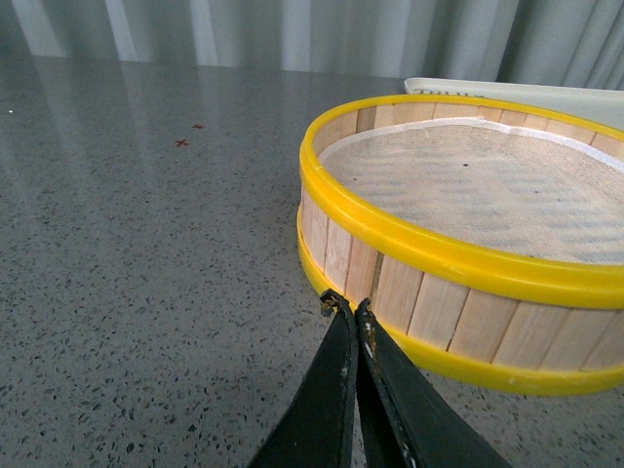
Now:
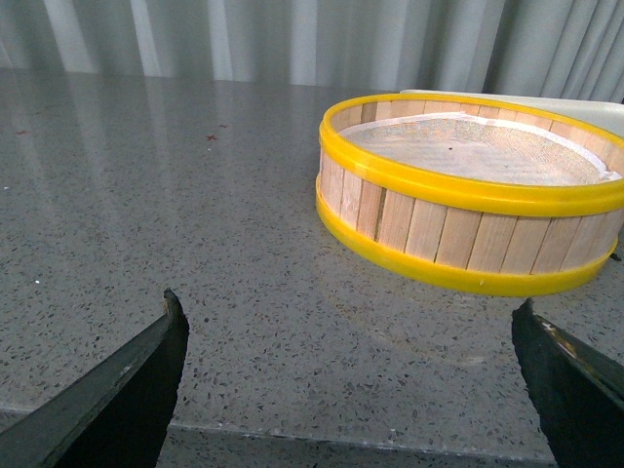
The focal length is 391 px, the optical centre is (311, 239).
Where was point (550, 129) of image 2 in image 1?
[591, 142]
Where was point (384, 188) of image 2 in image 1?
[381, 253]
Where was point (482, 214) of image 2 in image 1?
[518, 302]
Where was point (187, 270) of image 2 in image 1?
[118, 355]
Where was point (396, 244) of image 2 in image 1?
[396, 322]
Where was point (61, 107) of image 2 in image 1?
[16, 102]
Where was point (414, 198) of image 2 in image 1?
[423, 272]
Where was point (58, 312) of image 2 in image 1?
out of view
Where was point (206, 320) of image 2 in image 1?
[129, 446]
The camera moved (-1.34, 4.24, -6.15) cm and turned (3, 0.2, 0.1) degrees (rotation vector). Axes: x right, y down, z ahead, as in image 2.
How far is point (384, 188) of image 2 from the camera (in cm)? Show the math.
In image 1: (381, 253)
Lens distortion: small
With the camera's turn undone = (381, 253) rotated by (-3, -0.2, -0.1) degrees = (380, 273)
Disparity in y = 273 - 188 = 85 px
Pixels from centre = 273 - 239 = 34 px
Depth = (focal length * move down - pixels from centre * move ahead) / disparity = (391 * 4.24 - 34 * (-6.15)) / 85 = (1657.84 - (-209.1)) / 85 = 1866.94 / 85 = 22.0 cm
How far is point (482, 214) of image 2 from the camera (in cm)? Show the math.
In image 1: (518, 302)
Lens distortion: small
With the camera's turn undone = (518, 302) rotated by (-3, -0.2, -0.1) degrees = (518, 323)
Disparity in y = 323 - 214 = 109 px
Pixels from centre = 323 - 239 = 84 px
Depth = (focal length * move down - pixels from centre * move ahead) / disparity = (391 * 4.24 - 84 * (-6.15)) / 109 = (1657.84 - (-516.6)) / 109 = 2174.44 / 109 = 19.9 cm
